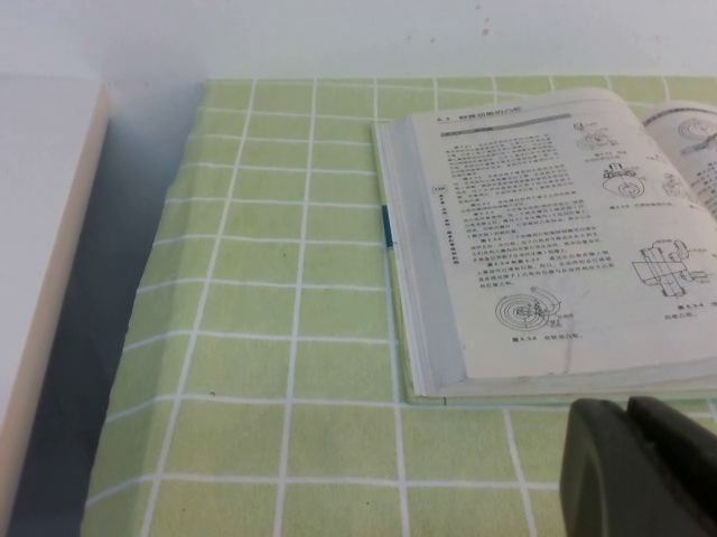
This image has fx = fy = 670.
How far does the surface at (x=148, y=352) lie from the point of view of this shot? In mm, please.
343 mm

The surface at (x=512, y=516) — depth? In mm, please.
277 mm

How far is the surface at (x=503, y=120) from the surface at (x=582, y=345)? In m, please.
0.227 m

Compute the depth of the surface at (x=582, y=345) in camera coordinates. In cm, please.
32.7 cm

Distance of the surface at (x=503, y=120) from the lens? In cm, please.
49.9 cm

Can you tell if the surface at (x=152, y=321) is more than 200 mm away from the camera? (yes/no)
yes

